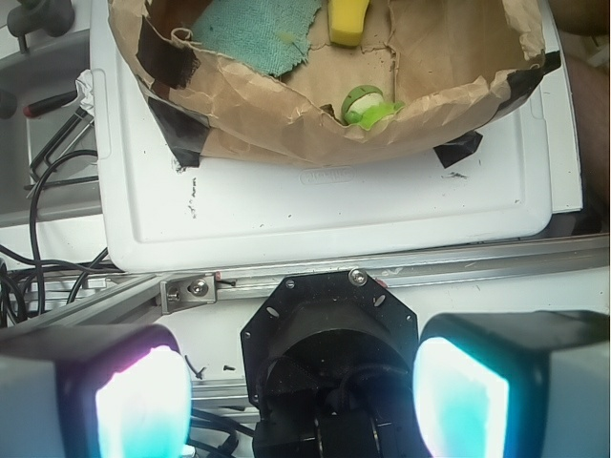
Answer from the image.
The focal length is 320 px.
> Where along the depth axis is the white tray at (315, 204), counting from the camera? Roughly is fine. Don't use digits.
two hundred sixty-nine millimetres
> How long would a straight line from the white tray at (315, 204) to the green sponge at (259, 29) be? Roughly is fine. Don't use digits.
one hundred fifty-five millimetres
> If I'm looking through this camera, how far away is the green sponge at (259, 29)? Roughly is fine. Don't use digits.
two hundred fifty-seven millimetres
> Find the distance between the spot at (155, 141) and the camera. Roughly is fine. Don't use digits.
two hundred seventy-four millimetres
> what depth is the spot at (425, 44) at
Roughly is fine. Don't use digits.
two hundred sixty-four millimetres
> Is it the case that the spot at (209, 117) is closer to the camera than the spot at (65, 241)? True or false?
true
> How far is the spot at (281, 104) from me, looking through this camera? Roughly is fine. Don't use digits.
one hundred forty-three millimetres
